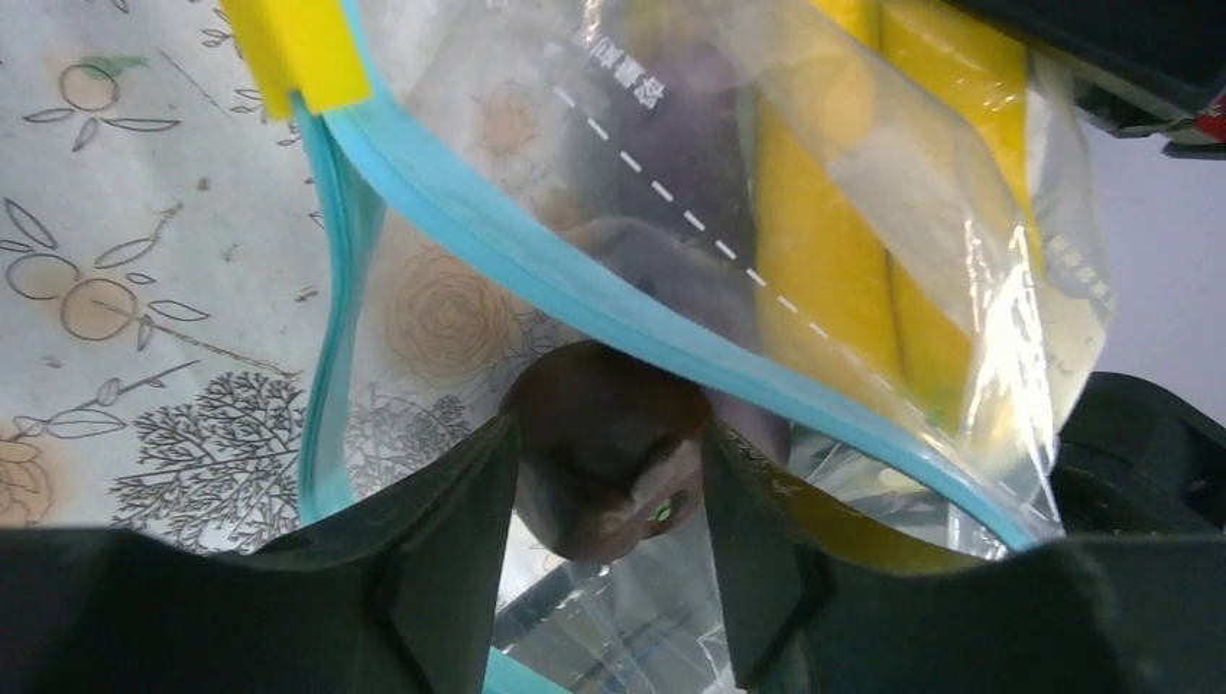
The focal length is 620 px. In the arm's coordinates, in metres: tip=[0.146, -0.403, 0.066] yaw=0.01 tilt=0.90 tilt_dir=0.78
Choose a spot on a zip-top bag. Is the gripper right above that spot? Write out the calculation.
Zip-top bag: pixel (926, 216)
Where the gripper would land: (607, 431)
Offset right in the image ≈ 0.065 m
Offset up in the image ≈ 0.050 m
Image right, in the arm's axes = (cos(yaw), sin(yaw)) = (cos(0.01), sin(0.01)) = (1.000, 0.010)
Image up, in the arm's axes = (-sin(yaw), cos(yaw)) = (-0.010, 1.000)
Move = offset right × image right + offset up × image up = 0.065 × (1.000, 0.010) + 0.050 × (-0.010, 1.000) = (0.065, 0.051) m
Target = tip + move = (0.146, -0.403) + (0.065, 0.051) = (0.211, -0.352) m
Distance to move = √(0.065² + 0.051²) = 0.083 m
Lined up (within 0.02 m)? 0.083 ≥ 0.02, so no
